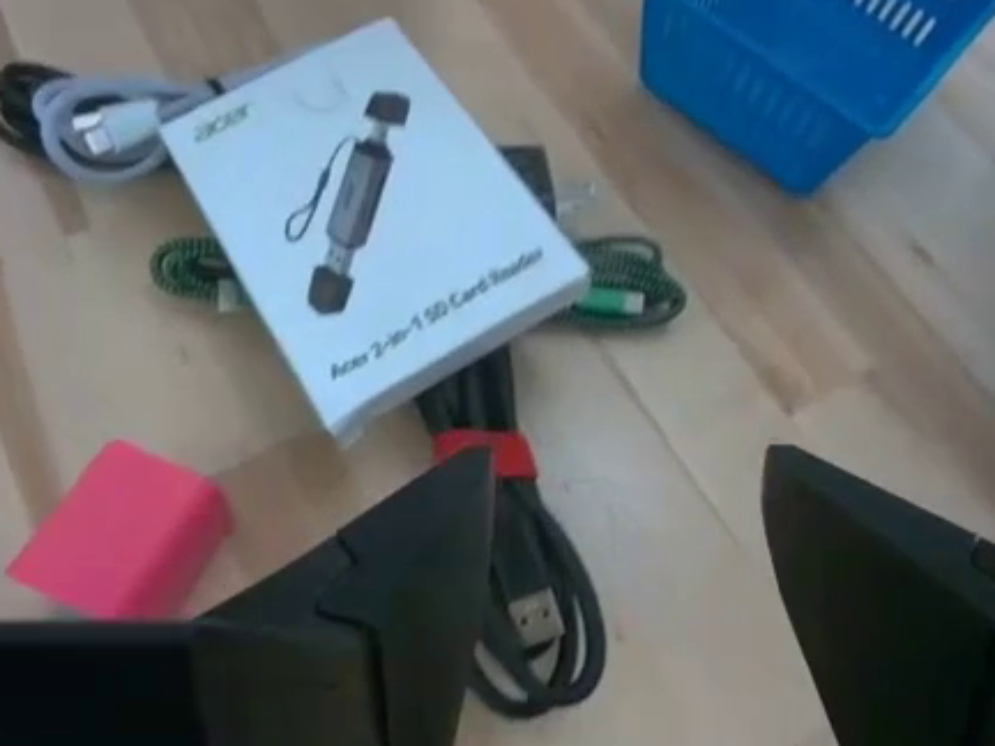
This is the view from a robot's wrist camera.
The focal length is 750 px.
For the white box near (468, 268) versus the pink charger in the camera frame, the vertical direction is up.
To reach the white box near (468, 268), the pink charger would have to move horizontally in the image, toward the right.
